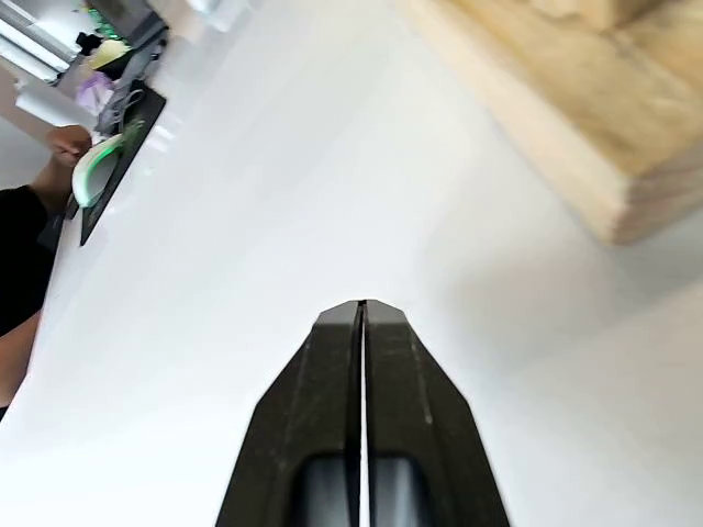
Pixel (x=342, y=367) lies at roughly 6 centimeters from the camera.
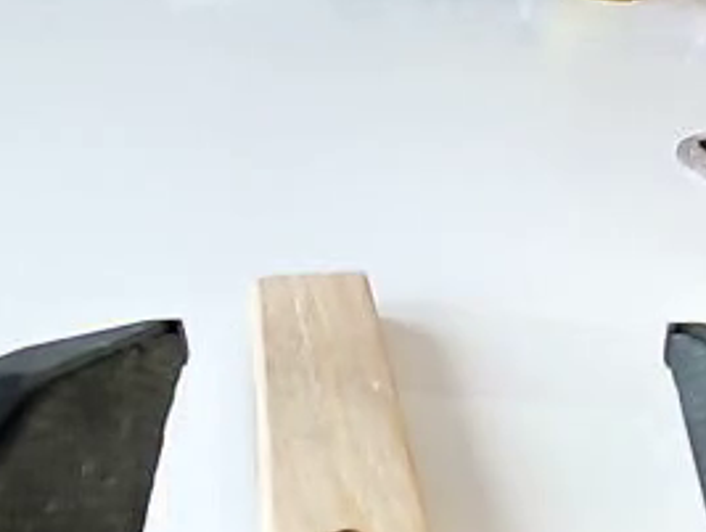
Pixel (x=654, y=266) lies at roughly 29 centimeters from the camera.
